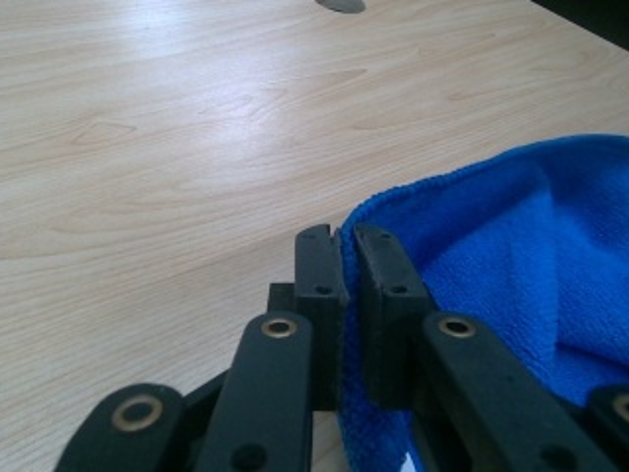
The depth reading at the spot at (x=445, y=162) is ten inches.
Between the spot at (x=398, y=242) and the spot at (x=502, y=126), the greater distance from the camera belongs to the spot at (x=502, y=126).
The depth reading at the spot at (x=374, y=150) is ten inches.
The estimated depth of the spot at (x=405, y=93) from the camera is twelve inches.
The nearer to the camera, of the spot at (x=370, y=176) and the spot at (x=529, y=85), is the spot at (x=370, y=176).
